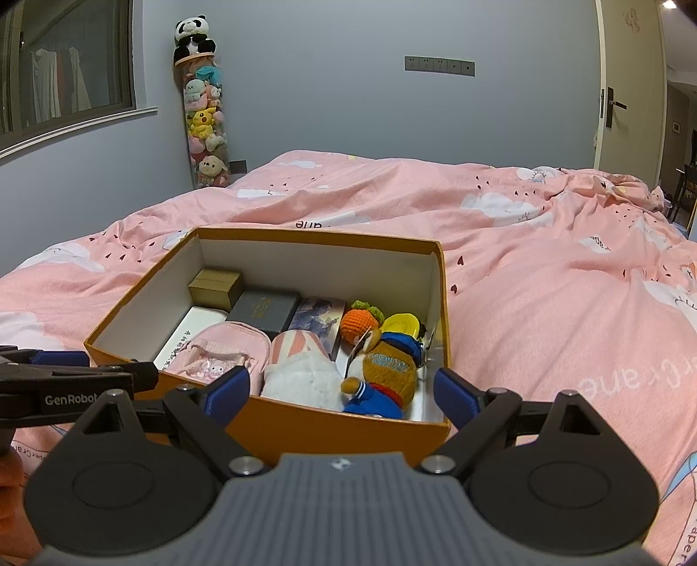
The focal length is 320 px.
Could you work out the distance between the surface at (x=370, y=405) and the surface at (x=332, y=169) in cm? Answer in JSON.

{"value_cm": 86.2}

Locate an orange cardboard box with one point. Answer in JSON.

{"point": [313, 429]}

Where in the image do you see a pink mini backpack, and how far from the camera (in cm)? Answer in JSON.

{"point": [217, 355], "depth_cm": 29.6}

